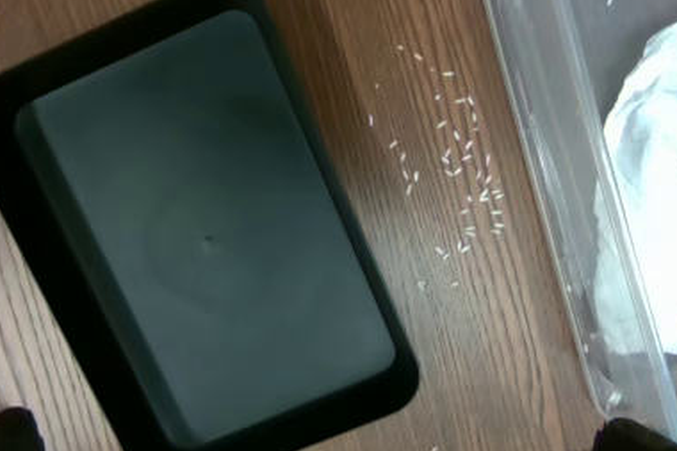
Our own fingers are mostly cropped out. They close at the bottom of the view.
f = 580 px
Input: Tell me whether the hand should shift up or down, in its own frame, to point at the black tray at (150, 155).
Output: Move down.
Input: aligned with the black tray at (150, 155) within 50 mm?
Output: no
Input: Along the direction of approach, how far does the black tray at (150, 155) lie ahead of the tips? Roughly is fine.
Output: The black tray at (150, 155) is 280 mm ahead.
